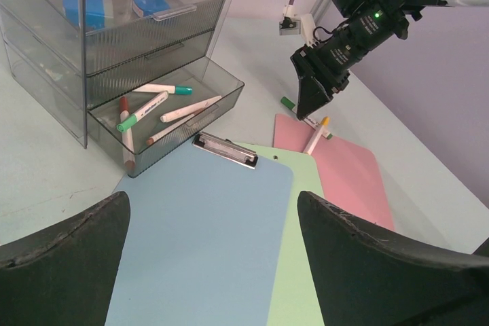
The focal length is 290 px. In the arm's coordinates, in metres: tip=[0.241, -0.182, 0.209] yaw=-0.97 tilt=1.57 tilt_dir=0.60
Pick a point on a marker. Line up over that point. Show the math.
Marker: at (157, 101)
Going straight down, the gripper lands at: (151, 299)
Gap right in the image ≈ -0.032 m, after correcting for the viewing angle (in raw pixels, the point is right of the landing spot)
Gap up in the image ≈ 0.268 m
Image right, in the arm's axes = (cos(yaw), sin(yaw)) = (cos(-0.97), sin(-0.97)) = (0.565, -0.825)
Image up, in the arm's axes = (-sin(yaw), cos(yaw)) = (0.825, 0.565)
Move = gap right × image right + gap up × image up = -0.032 × (0.565, -0.825) + 0.268 × (0.825, 0.565) = (0.203, 0.178) m
Goal = tip + move = (0.241, -0.182) + (0.203, 0.178) = (0.444, -0.004) m
Distance to move = √(0.203² + 0.178²) = 0.270 m
Lined up before the move (within 0.02 m)? 0.270 ≥ 0.02, so no
